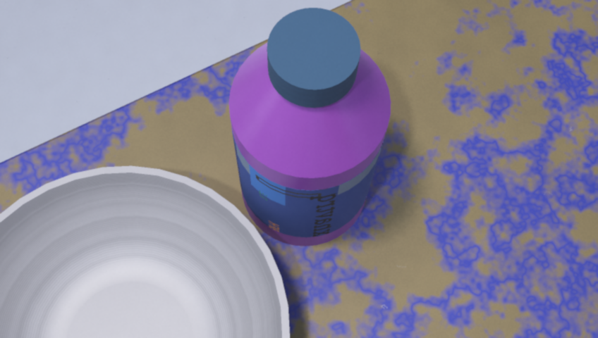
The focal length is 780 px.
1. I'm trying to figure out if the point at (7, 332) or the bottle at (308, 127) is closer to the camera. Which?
bottle at (308, 127)
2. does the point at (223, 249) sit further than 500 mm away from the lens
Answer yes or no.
No
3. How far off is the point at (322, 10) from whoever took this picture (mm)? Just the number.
254
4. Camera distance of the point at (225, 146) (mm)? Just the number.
376
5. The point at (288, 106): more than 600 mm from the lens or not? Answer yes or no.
No
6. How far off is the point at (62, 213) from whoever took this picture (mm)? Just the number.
337
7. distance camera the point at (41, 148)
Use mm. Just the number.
374
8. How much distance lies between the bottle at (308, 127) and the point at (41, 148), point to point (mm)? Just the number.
169
